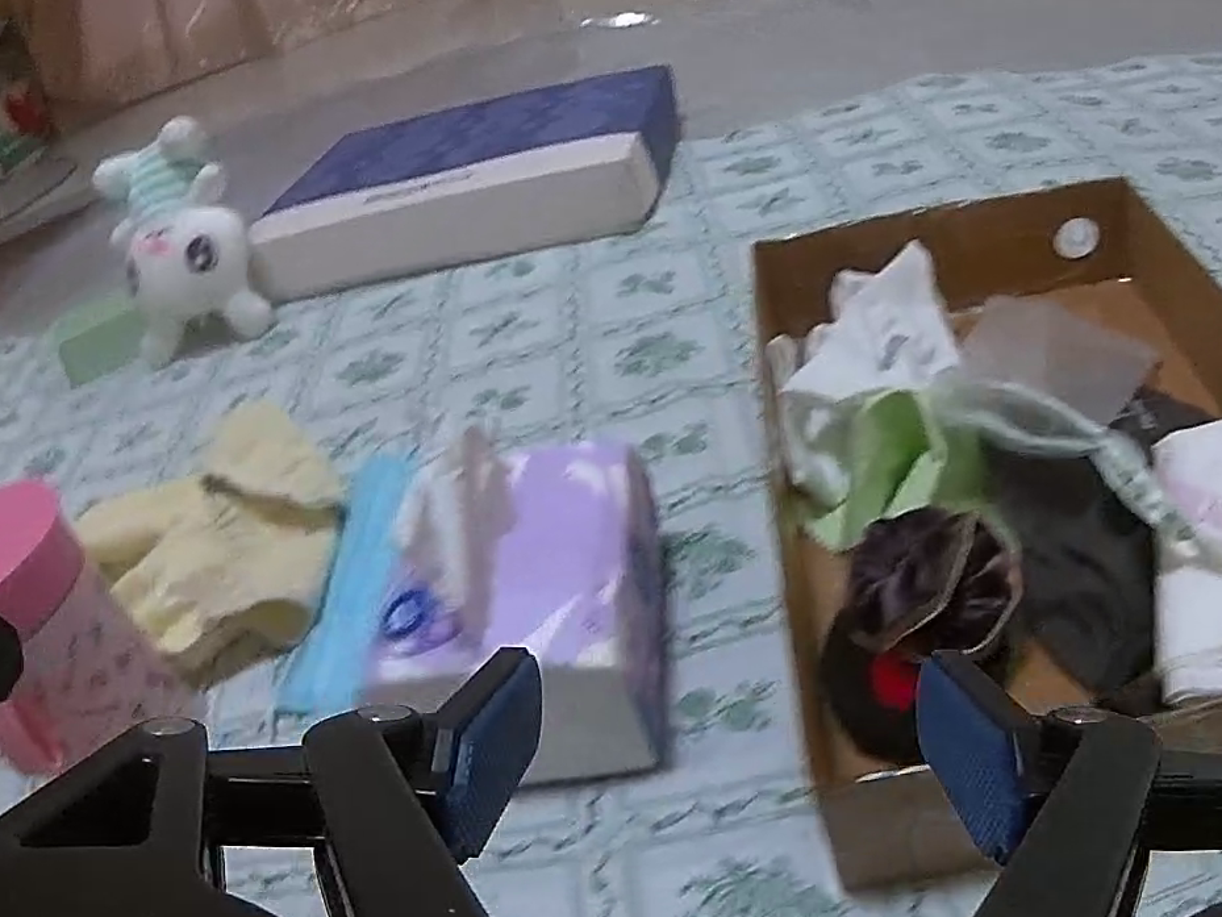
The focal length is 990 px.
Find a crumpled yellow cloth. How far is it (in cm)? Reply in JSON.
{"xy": [220, 538], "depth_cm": 49.7}
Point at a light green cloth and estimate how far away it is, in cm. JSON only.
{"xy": [891, 466], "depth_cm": 41.4}
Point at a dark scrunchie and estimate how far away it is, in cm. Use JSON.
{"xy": [930, 578], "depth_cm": 34.1}
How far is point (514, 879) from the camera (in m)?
0.318
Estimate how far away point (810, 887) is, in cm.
29.9
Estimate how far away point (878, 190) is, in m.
0.698
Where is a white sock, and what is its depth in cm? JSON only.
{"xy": [884, 328], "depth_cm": 48.5}
